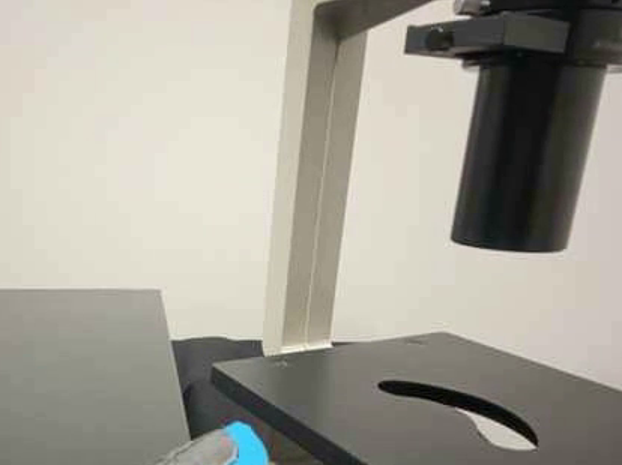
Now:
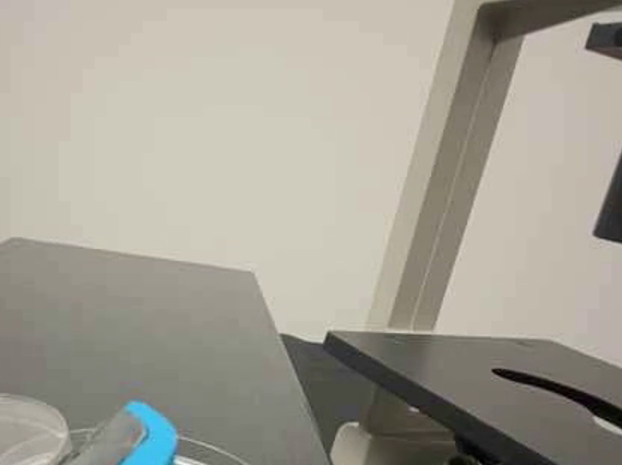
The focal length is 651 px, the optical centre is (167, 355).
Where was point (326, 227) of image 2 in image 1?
[239, 224]
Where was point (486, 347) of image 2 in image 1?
[375, 353]
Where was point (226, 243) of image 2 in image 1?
[141, 254]
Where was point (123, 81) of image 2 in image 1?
[8, 103]
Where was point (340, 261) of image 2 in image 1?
[258, 256]
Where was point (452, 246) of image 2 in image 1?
[332, 254]
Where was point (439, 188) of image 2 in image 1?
[308, 198]
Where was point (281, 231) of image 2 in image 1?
[195, 234]
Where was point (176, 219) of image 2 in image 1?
[87, 237]
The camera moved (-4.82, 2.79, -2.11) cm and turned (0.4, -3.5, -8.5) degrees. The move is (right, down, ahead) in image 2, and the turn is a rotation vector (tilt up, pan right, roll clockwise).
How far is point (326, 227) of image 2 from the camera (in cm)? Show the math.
In image 1: (239, 224)
Lens distortion: small
Corrected for the turn = (239, 224) rotated by (-0.4, 3.5, 8.5) degrees = (298, 243)
Shift in x = 298 - 326 = -28 px
Pixels from centre = 298 - 167 = 131 px
Depth = (focal length · move right - pixels from centre · move ahead) / shift = (651 · (-4.82) - 131 · (-2.11)) / (-28) = (-3137.82 - (-276.41)) / (-28) = -2861.41 / (-28) = 102.2 cm
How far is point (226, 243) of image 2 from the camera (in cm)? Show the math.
In image 1: (141, 254)
Lens distortion: small
Corrected for the turn = (141, 254) rotated by (-0.4, 3.5, 8.5) degrees = (196, 259)
Shift in x = 196 - 226 = -30 px
Pixels from centre = 196 - 167 = 29 px
Depth = (focal length · move right - pixels from centre · move ahead) / shift = (651 · (-4.82) - 29 · (-2.11)) / (-30) = (-3137.82 - (-61.19)) / (-30) = -3076.63 / (-30) = 102.6 cm
